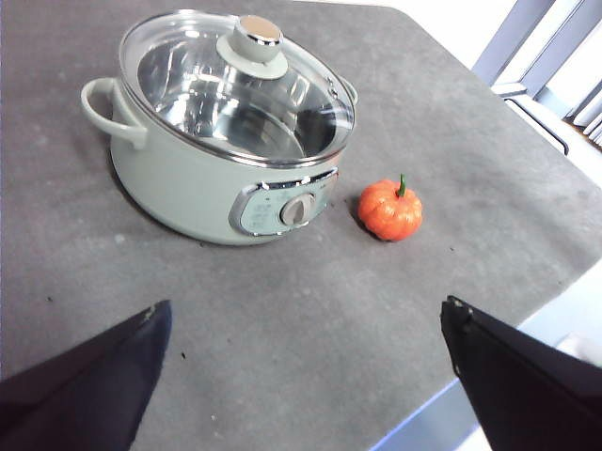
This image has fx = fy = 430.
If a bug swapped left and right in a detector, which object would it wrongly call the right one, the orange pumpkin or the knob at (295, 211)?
the knob
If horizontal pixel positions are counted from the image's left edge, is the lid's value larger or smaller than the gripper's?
smaller
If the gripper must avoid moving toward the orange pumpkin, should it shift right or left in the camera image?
left
